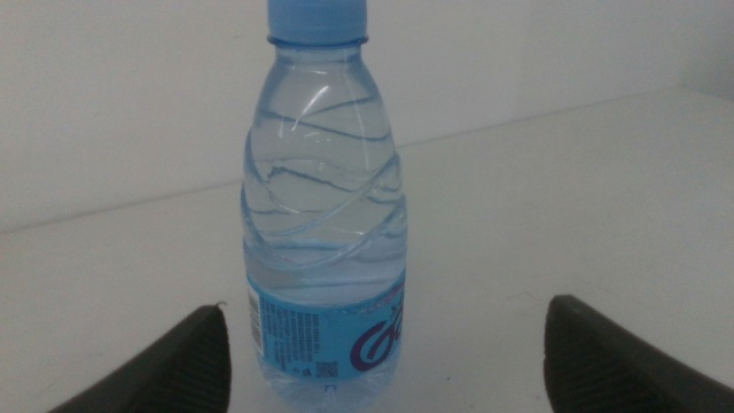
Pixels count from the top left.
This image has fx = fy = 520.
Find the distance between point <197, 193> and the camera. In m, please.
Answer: roughly 0.384 metres
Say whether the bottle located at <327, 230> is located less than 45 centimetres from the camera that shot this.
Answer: yes
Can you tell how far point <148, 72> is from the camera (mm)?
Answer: roughly 347 millimetres
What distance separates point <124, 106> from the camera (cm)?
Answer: roughly 35.0 centimetres
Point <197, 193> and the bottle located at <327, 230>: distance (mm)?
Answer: roughly 233 millimetres
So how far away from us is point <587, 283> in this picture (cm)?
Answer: roughly 29.7 centimetres
